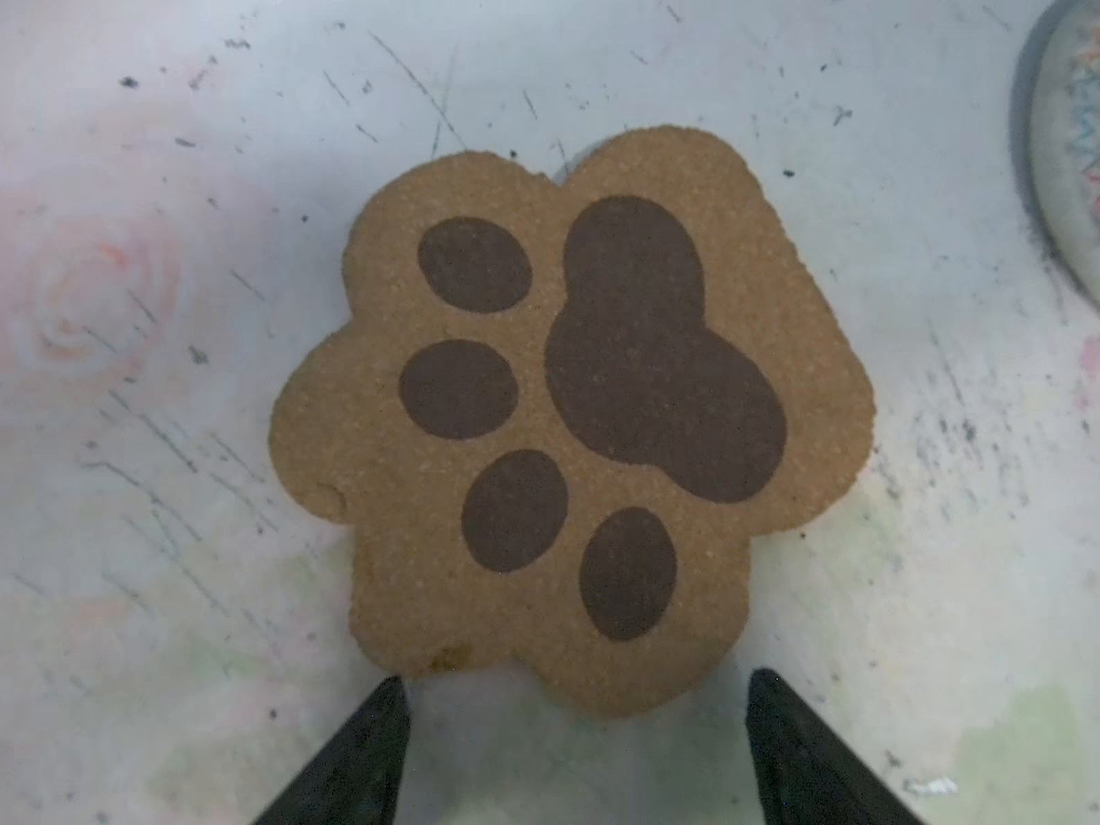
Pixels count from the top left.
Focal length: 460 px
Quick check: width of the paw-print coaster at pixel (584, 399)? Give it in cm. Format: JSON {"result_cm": 11.4}
